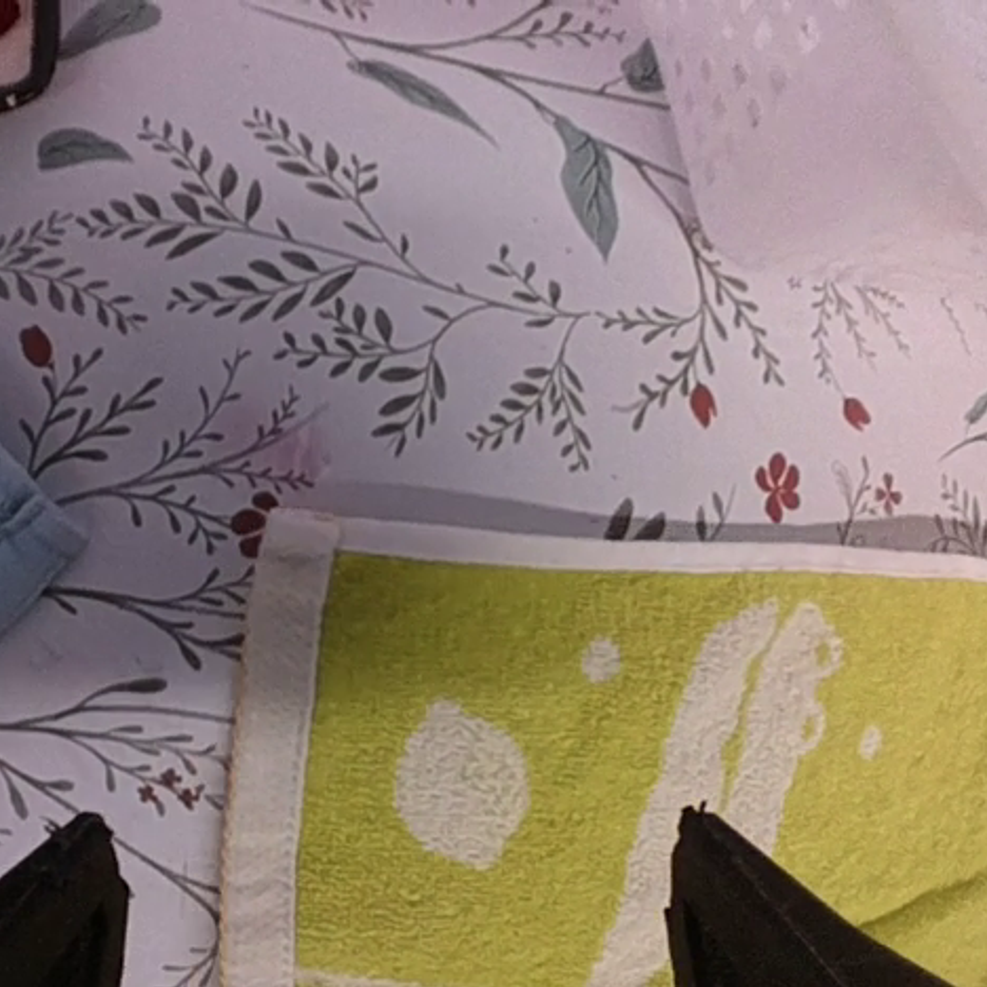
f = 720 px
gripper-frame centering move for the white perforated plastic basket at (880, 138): 74 millimeters to the right, 101 millimeters up.
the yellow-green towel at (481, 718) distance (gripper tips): 58 millimeters.
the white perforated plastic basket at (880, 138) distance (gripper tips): 130 millimeters.
